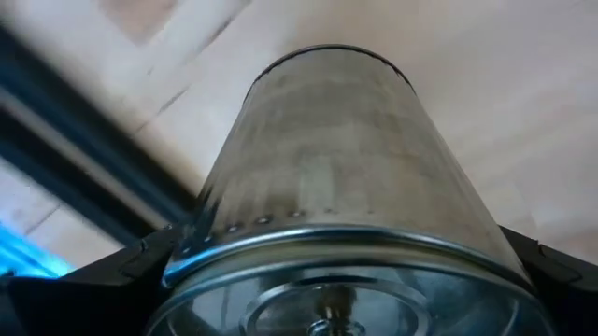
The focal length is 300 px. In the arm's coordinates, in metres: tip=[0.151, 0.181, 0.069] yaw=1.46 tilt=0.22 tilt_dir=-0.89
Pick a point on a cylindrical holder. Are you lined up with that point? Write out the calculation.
Cylindrical holder: at (353, 233)
Going straight down, the gripper lands at: (338, 145)
Error right in the image ≈ 0.006 m
Error up in the image ≈ 0.035 m, after correcting for the viewing angle (in raw pixels, the point is below the landing spot)
Image right, in the arm's axes = (cos(yaw), sin(yaw)) = (cos(1.46), sin(1.46)) = (0.111, 0.994)
Image up, in the arm's axes = (-sin(yaw), cos(yaw)) = (-0.994, 0.111)
Move = error right * image right + error up * image up = 0.006 * (0.111, 0.994) + 0.035 * (-0.994, 0.111) = (-0.034, 0.010) m
New position = tip + move = (0.151, 0.181) + (-0.034, 0.010) = (0.117, 0.191) m
Length of the move = sqrt((-0.034)^2 + 0.010^2) = 0.035 m
Lined up (within 0.02 m)? 0.035 >= 0.02, so no
